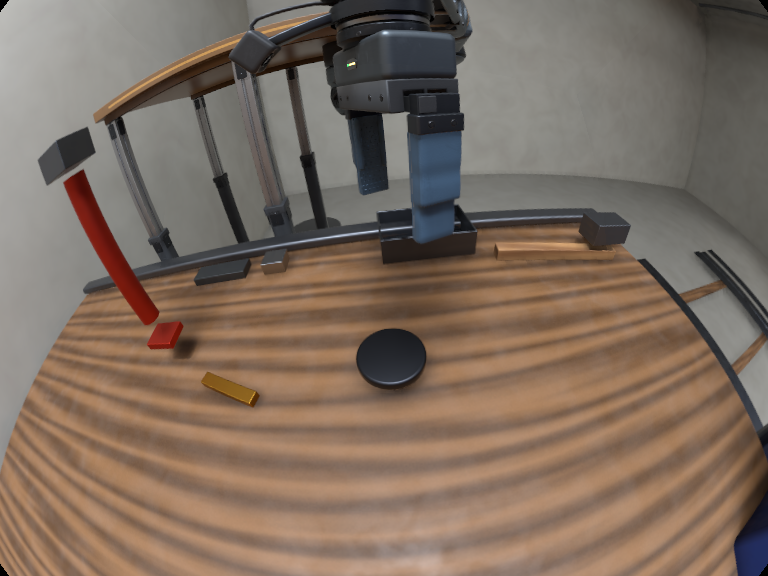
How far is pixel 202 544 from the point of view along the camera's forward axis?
185 mm

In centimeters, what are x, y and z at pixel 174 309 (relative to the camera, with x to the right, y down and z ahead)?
(-46.2, 4.7, 51.0)

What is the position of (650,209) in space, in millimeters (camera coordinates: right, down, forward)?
(3728, -1098, 2638)

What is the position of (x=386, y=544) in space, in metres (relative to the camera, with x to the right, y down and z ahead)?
(0.003, 0.257, 0.204)

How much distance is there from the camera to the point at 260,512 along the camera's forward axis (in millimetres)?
229

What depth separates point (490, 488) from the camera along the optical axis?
23.8cm

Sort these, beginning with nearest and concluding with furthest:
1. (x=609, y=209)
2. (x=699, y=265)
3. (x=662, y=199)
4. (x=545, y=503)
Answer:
(x=545, y=503), (x=699, y=265), (x=609, y=209), (x=662, y=199)

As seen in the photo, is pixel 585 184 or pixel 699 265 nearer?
pixel 699 265

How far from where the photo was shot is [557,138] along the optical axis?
310.7cm

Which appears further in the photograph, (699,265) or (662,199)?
(662,199)

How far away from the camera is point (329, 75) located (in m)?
0.628

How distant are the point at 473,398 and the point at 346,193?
323.0cm

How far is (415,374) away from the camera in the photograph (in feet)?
1.067

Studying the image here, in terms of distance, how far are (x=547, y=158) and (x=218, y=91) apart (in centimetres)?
403.8

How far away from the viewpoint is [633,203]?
108.68 inches

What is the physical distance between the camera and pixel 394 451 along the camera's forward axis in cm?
28.6

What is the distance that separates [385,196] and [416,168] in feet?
10.033

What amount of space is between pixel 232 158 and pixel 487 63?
3.001 m

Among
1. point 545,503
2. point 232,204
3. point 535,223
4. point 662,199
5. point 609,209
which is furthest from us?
point 662,199

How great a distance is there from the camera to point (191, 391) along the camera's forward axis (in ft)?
1.167

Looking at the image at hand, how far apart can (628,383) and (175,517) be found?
25.28 inches

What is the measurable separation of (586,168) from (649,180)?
6.168 feet
